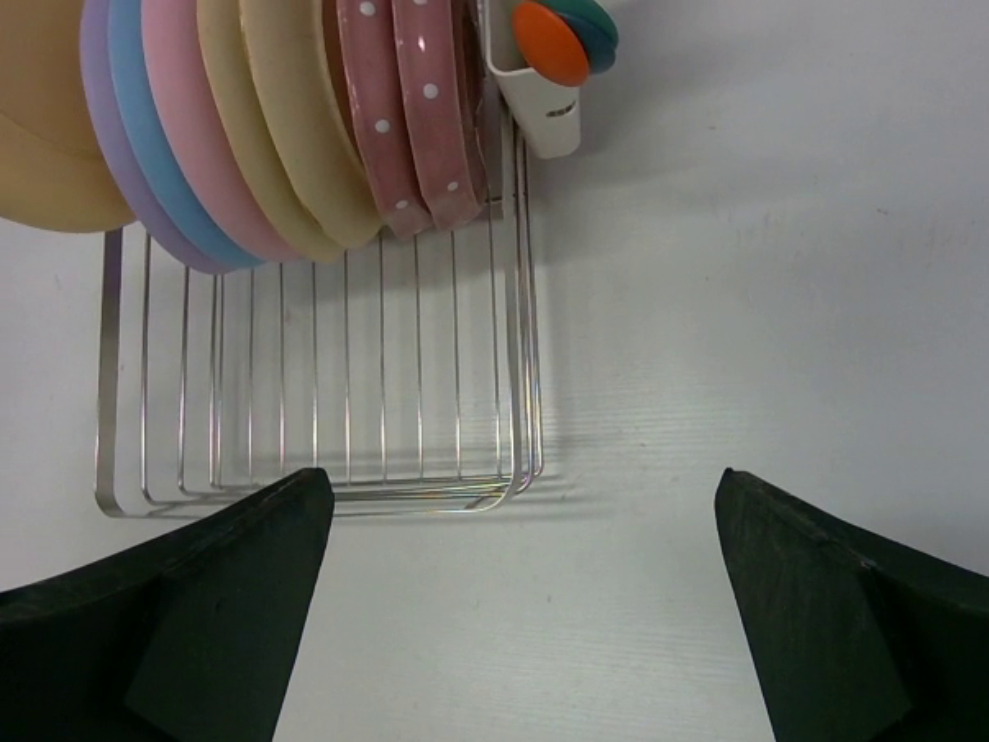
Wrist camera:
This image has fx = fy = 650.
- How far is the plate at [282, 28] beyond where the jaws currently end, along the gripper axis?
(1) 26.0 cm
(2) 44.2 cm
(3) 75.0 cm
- 1
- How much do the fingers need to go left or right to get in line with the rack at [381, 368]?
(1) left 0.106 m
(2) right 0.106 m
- 1
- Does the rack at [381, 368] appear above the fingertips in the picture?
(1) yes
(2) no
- 1
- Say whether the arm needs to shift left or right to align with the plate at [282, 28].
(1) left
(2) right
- 1
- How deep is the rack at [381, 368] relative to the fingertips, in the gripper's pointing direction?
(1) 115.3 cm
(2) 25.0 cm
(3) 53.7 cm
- 2
